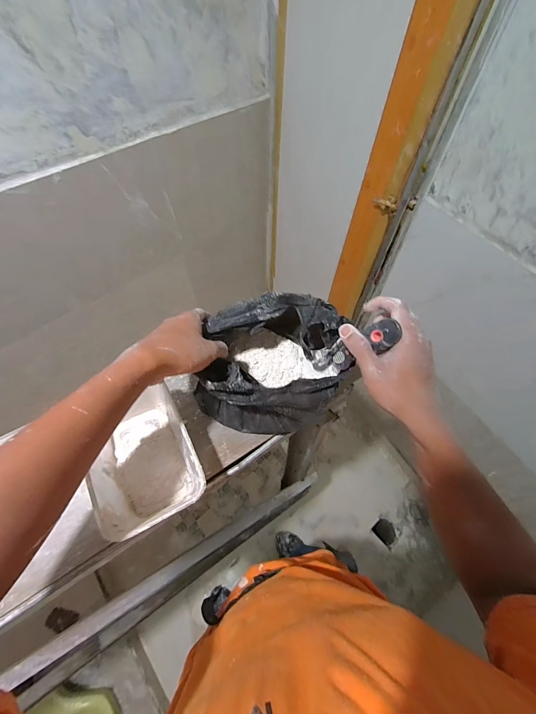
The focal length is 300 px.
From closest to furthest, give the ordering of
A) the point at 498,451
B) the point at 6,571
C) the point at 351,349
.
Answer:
1. the point at 6,571
2. the point at 351,349
3. the point at 498,451

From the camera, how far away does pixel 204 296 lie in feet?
5.094

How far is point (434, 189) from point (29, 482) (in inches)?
37.56

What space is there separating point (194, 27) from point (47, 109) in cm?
47.2

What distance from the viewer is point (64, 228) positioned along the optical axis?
0.969 metres

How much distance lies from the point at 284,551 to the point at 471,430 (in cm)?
87.1

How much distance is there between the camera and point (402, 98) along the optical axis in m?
0.692

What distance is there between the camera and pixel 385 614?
289 mm

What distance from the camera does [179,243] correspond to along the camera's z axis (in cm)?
126.2

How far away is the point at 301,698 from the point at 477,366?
942 mm

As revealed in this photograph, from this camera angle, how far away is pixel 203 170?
1.139m

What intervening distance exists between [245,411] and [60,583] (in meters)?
0.297

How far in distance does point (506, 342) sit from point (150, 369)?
908mm

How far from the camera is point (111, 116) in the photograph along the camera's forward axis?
855 millimetres

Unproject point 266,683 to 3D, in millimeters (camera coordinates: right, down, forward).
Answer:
(-1, 262, 242)

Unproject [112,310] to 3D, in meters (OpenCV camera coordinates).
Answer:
(-0.633, -0.192, 1.229)

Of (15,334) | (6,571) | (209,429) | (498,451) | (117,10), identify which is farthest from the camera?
(15,334)

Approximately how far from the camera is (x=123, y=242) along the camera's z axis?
110.2 centimetres

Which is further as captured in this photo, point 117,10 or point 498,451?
point 498,451

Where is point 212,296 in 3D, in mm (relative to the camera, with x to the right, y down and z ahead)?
(-295, -322, 1595)

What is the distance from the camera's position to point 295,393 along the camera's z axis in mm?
394

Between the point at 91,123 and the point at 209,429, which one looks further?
the point at 91,123
